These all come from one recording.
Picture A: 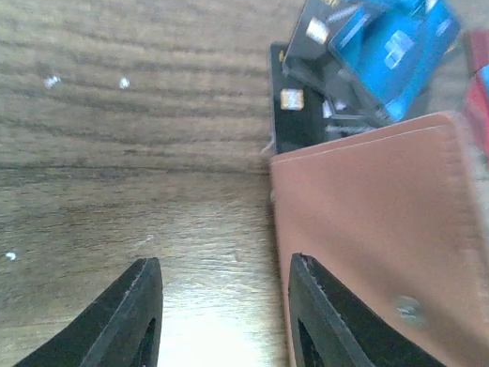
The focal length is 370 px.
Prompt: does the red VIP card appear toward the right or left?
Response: right

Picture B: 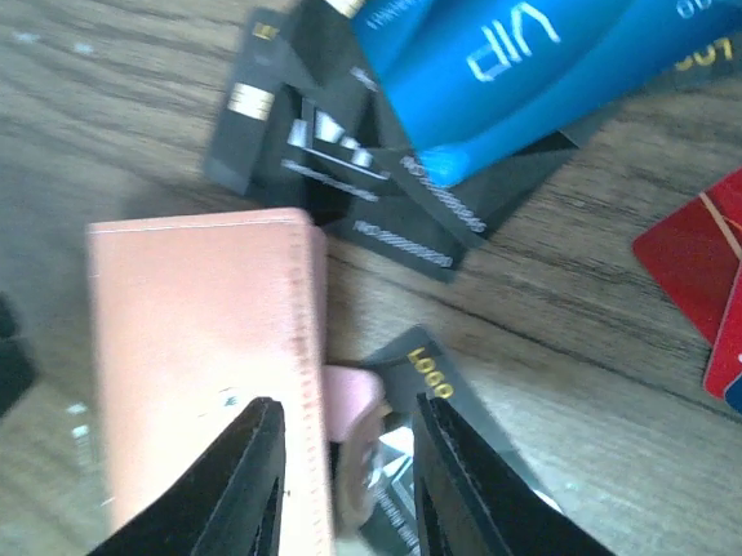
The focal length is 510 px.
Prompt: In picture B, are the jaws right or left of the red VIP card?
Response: left

